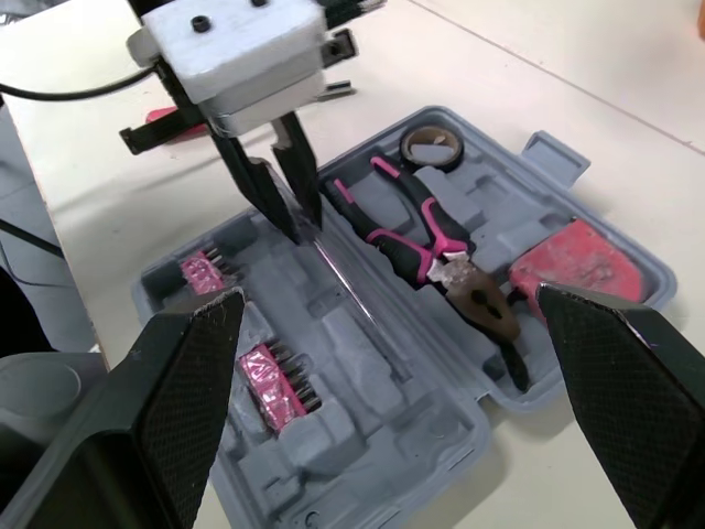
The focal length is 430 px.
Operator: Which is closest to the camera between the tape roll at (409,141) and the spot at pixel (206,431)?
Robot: The spot at pixel (206,431).
